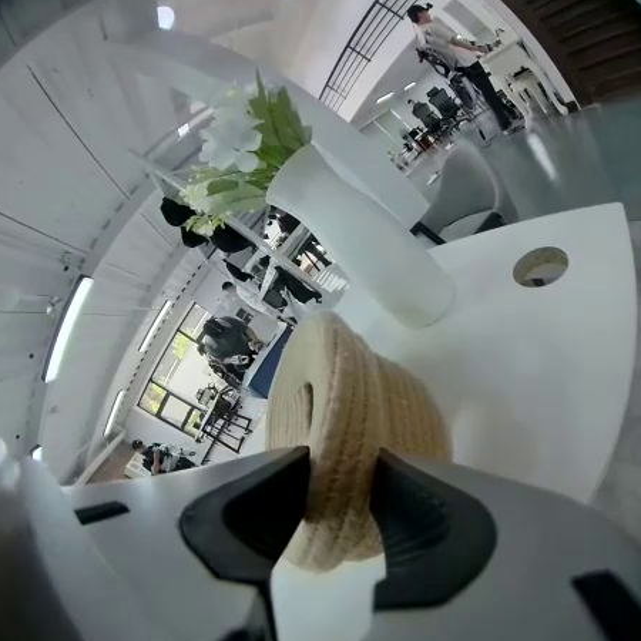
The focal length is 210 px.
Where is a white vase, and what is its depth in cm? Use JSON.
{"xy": [379, 255], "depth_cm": 21.1}
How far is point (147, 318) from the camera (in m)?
3.17
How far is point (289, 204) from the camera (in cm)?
19.0
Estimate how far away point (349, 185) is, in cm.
19.0
